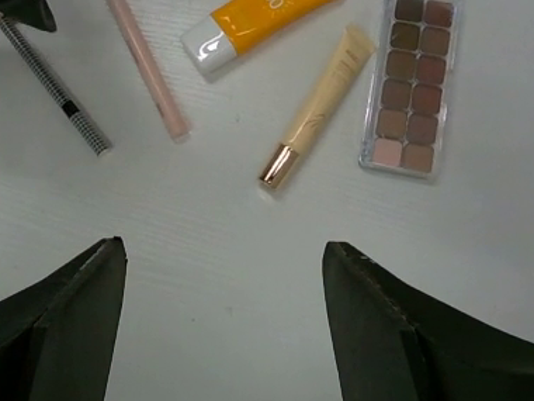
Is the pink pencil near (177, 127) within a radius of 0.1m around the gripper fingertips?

Nope

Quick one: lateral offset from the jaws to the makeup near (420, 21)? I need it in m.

0.137m to the right

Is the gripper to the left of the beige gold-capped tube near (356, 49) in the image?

Yep

